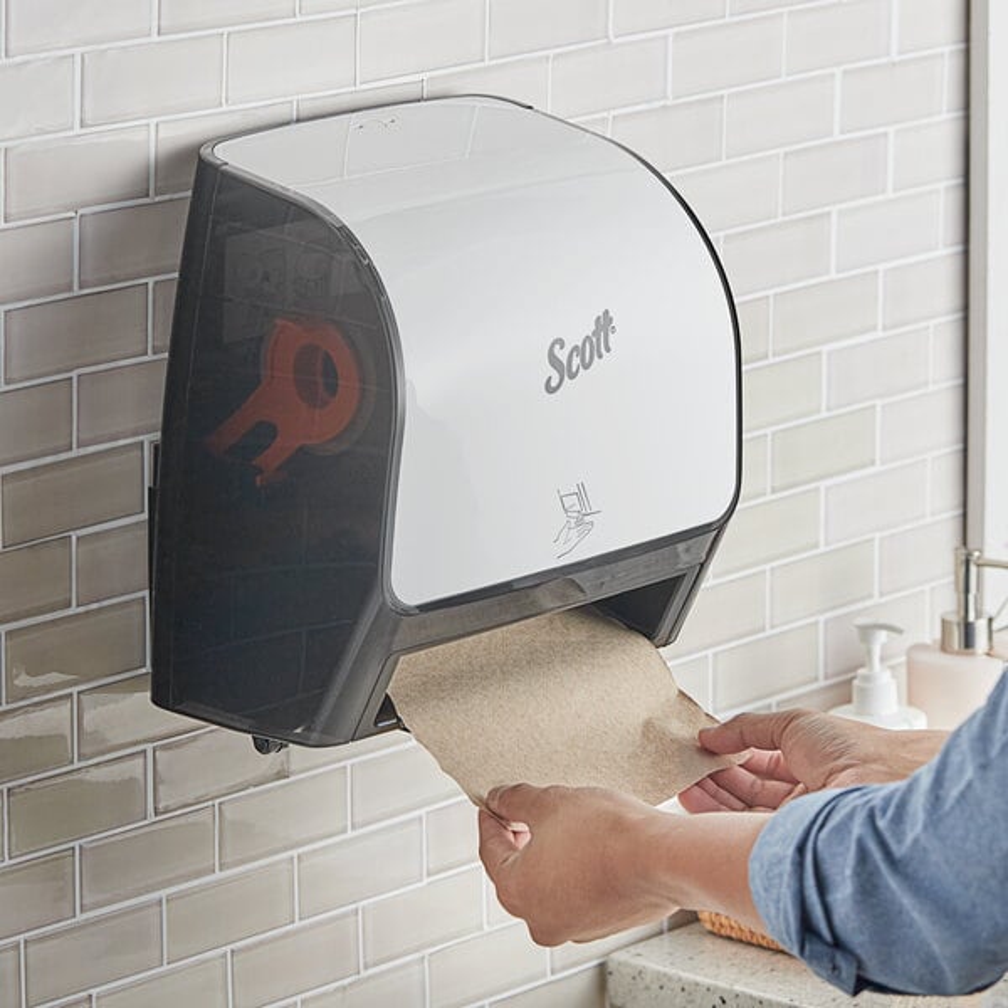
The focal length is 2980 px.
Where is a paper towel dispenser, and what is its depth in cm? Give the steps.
Pixel: (429, 405)
Edges: (157, 703), (645, 163)
Size in pixels = √((645 - 157)² + (703 - 163)²) = 728 px
Physical size ≈ 41.5 cm
Distance = focal length · physical size / size in pixels = 2980 · 41.5 / 728 = 169.9 cm
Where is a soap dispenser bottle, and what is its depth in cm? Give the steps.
Pixel: (877, 684)
Edges: (866, 620), (886, 726)
Size in pixels = √((886 - 866)² + (726 - 620)²) = 108 px
Physical size ≈ 8.0 cm
Distance = focal length · physical size / size in pixels = 2980 · 8.0 / 108 = 220.7 cm
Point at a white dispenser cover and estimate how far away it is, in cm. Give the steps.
Pixel: (511, 325)
Edges: (410, 108), (637, 541)
Size in pixels = √((637 - 410)² + (541 - 108)²) = 489 px
Physical size ≈ 28.0 cm
Distance = focal length · physical size / size in pixels = 2980 · 28.0 / 489 = 170.6 cm
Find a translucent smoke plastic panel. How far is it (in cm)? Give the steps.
Pixel: (276, 466)
Edges: (261, 733), (286, 204)
Size in pixels = √((286 - 261)² + (733 - 204)²) = 530 px
Physical size ≈ 30.1 cm
Distance = focal length · physical size / size in pixels = 2980 · 30.1 / 530 = 169.2 cm
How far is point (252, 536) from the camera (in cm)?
170.1
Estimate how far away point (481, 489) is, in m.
1.653
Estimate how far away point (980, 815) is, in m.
1.415
